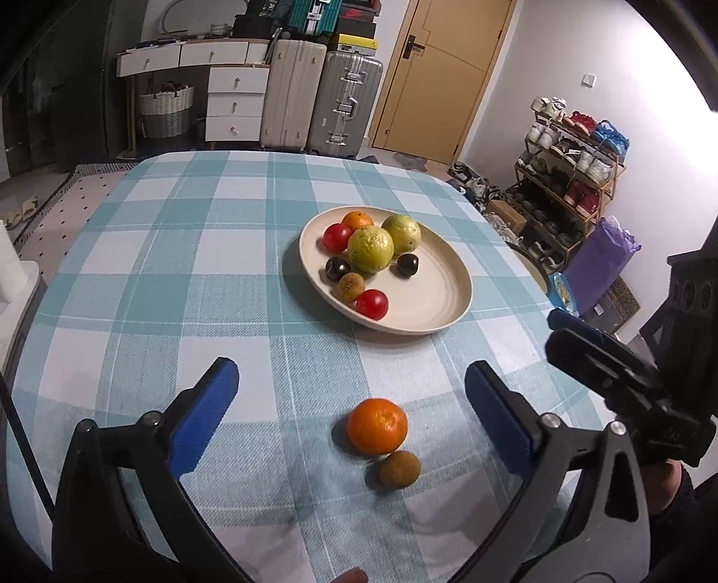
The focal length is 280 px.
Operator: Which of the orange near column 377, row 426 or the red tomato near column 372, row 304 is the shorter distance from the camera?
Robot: orange
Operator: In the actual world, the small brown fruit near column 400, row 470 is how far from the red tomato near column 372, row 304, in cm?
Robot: 13.7
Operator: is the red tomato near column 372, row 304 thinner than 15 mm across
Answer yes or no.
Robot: no
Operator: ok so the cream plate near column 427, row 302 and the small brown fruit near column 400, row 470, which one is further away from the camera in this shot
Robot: cream plate
